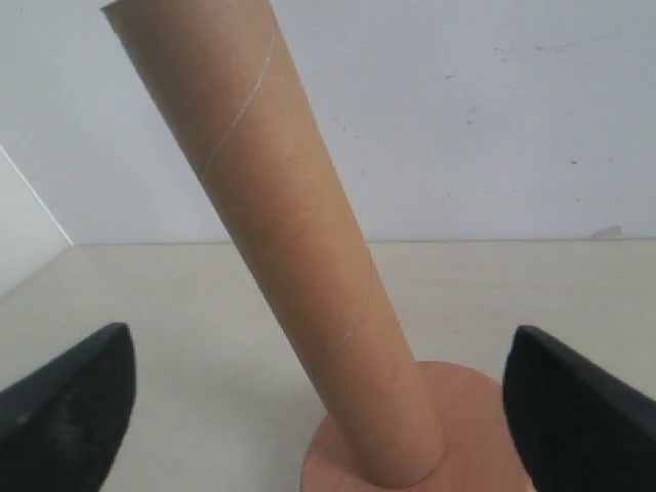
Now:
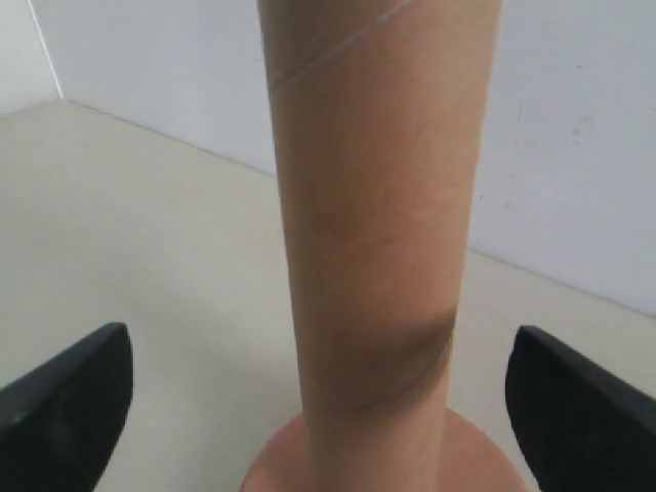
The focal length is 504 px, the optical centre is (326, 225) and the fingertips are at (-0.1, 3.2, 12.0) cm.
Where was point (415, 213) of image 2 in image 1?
[302, 216]
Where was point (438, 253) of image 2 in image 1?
[330, 234]
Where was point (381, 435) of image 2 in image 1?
[356, 368]
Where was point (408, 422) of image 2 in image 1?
[369, 353]
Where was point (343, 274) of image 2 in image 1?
[279, 266]
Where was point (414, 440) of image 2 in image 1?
[383, 367]
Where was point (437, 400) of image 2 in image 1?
[388, 333]
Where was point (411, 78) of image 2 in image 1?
[261, 148]
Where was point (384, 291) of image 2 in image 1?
[308, 267]
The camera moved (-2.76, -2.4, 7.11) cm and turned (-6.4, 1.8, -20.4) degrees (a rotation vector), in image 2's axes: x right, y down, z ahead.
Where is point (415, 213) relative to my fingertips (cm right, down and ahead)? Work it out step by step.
Same point in image 1: (302, 216)
Lens distortion: small
Corrected for the turn = (302, 216) rotated by (6.4, -1.8, 20.4) degrees = (301, 150)
Shift in x = 301 - 415 = -114 px
Pixels from centre = 301 - 326 = -25 px
Depth = (focal length * move right - pixels from centre * move ahead) / shift = (504 * (-2.76) - (-25) * 7.11) / (-114) = (-1391.04 - (-177.75)) / (-114) = -1213.29 / (-114) = 10.6 cm
Right of the camera = (x - centre x) * depth / focal length = (415 - 326) * 10.6 / 504 = 1.9 cm
Down from the camera = (y - centre y) * depth / focal length = (213 - 225) * 10.6 / 504 = -0.3 cm
Offset = (right, down, depth) - fingertips = (1.9, -0.3, 10.6) - (-0.1, 3.2, 12.0) = (2.0, -3.5, -1.4) cm
If I closed now, would that point be between the fingertips? no
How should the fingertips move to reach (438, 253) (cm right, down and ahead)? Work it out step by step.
Same point in image 1: (330, 234)
Lens distortion: small
Corrected for the turn = (330, 234) rotated by (6.4, -1.8, 20.4) degrees = (321, 177)
Shift in x = 321 - 438 = -117 px
Pixels from centre = 321 - 326 = -5 px
Depth = (focal length * move right - pixels from centre * move ahead) / shift = (504 * (-2.76) - (-5) * 7.11) / (-117) = (-1391.04 - (-35.55)) / (-117) = -1355.49 / (-117) = 11.6 cm
Right of the camera = (x - centre x) * depth / focal length = (438 - 326) * 11.6 / 504 = 2.6 cm
Down from the camera = (y - centre y) * depth / focal length = (253 - 225) * 11.6 / 504 = 0.6 cm
Offset = (right, down, depth) - fingertips = (2.6, 0.6, 11.6) - (-0.1, 3.2, 12.0) = (2.7, -2.6, -0.4) cm
If I closed now, would that point be between the fingertips? no
